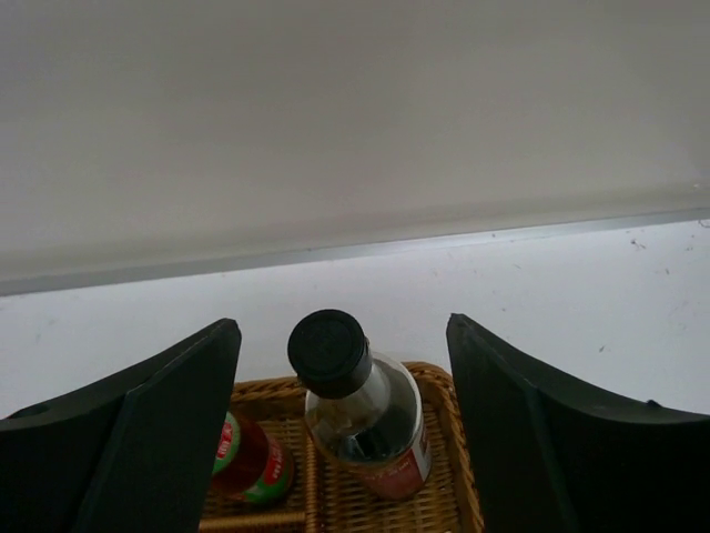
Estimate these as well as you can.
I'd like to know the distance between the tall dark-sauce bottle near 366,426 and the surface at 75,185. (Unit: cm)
40.9

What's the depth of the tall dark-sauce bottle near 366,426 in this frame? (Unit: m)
0.222

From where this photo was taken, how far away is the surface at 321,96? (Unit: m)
0.372

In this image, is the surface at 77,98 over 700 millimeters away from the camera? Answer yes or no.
no

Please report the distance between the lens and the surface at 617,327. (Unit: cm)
42.3

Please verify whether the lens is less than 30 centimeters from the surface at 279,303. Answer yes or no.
no

